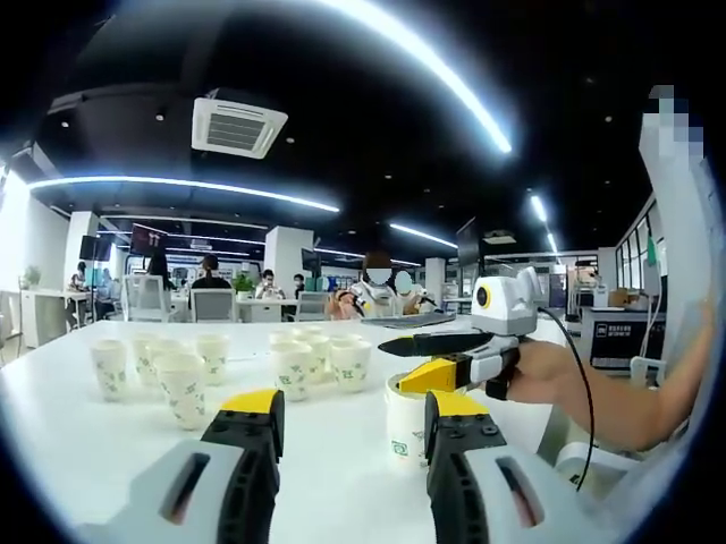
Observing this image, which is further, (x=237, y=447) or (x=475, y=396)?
(x=475, y=396)

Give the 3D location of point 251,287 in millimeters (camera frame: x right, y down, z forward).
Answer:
(-1574, 31, 3221)

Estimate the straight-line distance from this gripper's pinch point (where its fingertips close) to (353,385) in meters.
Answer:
0.279

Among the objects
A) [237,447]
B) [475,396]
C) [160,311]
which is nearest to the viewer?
[237,447]

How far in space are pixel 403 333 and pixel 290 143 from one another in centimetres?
270.5

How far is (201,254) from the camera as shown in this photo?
5.090 m

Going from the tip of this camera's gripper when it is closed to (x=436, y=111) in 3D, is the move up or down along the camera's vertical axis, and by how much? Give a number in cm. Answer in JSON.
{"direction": "up", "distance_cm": 182.1}

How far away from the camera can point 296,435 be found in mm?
237

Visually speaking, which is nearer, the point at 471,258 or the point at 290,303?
the point at 471,258

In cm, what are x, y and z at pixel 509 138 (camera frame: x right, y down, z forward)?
(175.0, -171.0, 199.5)

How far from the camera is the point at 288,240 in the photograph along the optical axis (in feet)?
18.853

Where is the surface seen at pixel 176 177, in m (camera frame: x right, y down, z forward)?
(-3.020, -1.774, 2.771)

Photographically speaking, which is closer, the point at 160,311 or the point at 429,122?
the point at 160,311

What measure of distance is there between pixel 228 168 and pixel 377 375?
145.51 inches

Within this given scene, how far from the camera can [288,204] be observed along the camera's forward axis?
445.6 cm

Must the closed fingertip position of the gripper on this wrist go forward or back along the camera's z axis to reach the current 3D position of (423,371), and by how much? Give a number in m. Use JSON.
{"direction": "forward", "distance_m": 0.060}

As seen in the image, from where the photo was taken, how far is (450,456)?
6.1 centimetres

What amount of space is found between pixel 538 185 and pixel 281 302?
424.3 centimetres

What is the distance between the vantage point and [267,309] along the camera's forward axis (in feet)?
9.144

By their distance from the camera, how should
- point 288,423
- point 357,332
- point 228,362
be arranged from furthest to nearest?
point 357,332 → point 228,362 → point 288,423

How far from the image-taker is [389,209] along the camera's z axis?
4520mm

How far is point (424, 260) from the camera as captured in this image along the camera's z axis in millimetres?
5725

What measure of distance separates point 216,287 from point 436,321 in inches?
78.81

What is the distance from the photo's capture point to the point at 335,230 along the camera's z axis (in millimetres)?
5817

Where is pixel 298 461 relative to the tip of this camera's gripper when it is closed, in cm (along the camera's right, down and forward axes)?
(-5.9, 12.8, 6.3)

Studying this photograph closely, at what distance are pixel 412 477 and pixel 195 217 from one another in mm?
6043

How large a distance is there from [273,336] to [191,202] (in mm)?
5028
